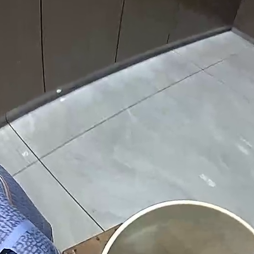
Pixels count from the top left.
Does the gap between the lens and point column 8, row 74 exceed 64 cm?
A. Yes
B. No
A
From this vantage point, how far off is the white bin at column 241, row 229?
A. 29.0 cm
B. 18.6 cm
A
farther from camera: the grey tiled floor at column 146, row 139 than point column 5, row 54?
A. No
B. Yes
B
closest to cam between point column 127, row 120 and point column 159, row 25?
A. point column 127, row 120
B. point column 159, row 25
A
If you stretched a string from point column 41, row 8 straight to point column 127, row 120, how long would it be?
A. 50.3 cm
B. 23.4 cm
A
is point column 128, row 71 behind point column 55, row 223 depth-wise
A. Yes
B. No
A
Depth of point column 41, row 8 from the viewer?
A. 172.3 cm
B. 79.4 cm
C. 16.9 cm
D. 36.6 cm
B
